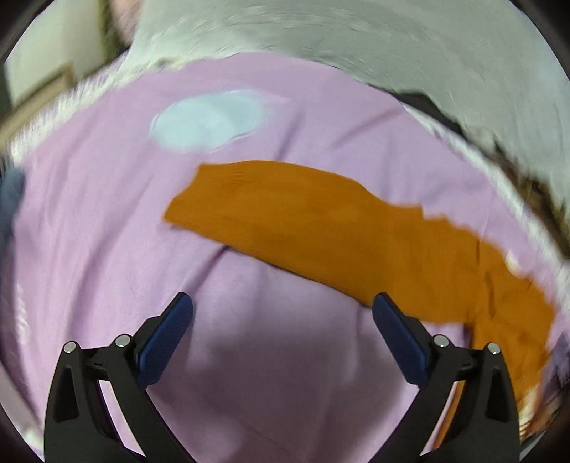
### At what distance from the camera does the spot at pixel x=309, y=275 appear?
13.3cm.

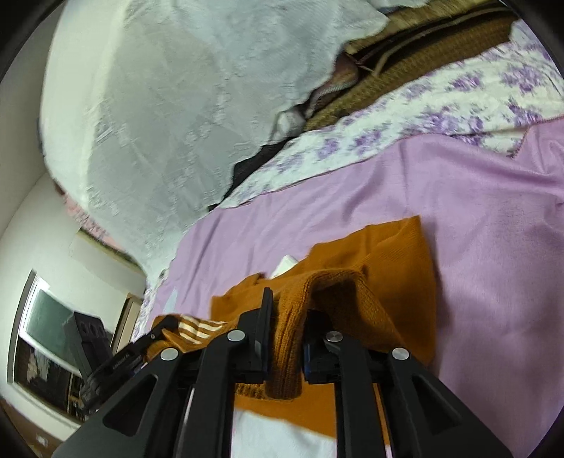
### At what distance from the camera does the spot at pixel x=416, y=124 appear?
17.5cm.

